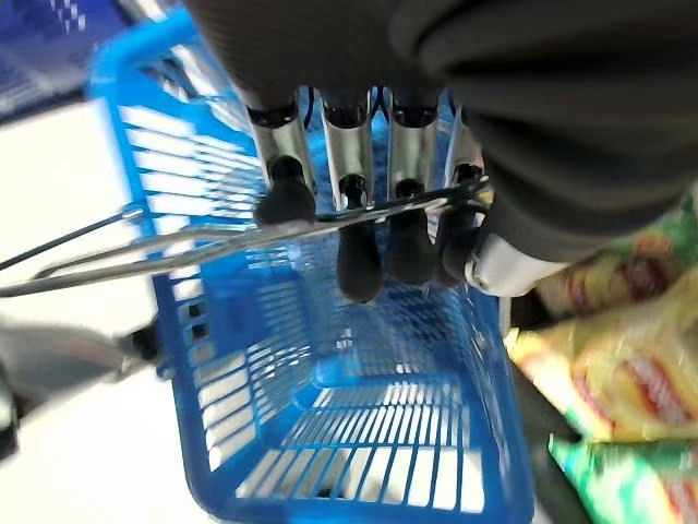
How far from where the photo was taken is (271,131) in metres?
0.109

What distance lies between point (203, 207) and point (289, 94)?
0.250 meters

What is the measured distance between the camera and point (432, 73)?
0.059m

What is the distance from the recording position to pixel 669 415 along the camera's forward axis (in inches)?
14.33

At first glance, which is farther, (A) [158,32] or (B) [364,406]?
(B) [364,406]

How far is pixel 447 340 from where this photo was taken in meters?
0.410

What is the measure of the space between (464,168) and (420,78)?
6.8 cm

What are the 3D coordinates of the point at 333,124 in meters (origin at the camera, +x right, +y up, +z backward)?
(-0.008, 0.054, -0.117)

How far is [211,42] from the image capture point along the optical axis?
0.228ft

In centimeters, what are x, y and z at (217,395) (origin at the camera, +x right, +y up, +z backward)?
(-12.4, -10.2, -30.6)

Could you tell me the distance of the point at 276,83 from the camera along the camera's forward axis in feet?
0.252

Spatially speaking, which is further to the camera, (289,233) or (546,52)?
(289,233)

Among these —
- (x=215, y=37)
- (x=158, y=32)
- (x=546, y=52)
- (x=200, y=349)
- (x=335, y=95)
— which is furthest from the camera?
(x=200, y=349)

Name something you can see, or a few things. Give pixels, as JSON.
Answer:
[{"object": "wire handle", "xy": [165, 240]}]

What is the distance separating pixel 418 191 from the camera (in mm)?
130

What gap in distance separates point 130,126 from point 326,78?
240 millimetres

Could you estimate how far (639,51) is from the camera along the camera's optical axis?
0.041 metres

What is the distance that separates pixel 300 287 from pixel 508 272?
0.365 meters
